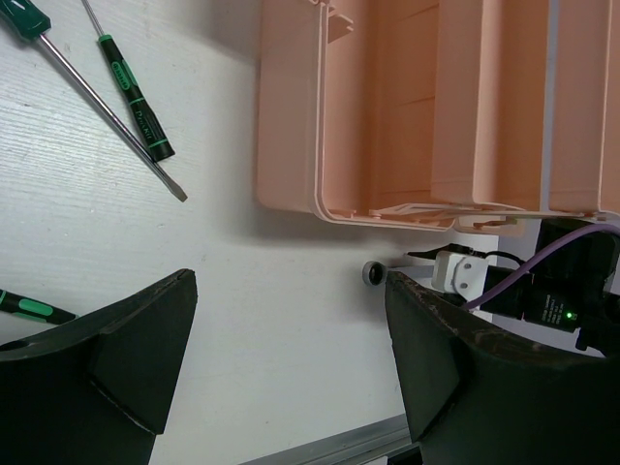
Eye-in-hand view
- Using the usual image convention with the origin at the top-left corner, which has a greater row index: the dark green ribbed-handled screwdriver at (29, 309) or the handle at (26, 18)?
= the dark green ribbed-handled screwdriver
- Turning the photo upside down by flipping it top to bottom, on which side would the handle at (26, 18) appear, right or left?
= left
- If you counted objects on each side of the photo's vertical midline, which side's count, right or left, would leave out the dark green ribbed-handled screwdriver at (29, 309)?
= right
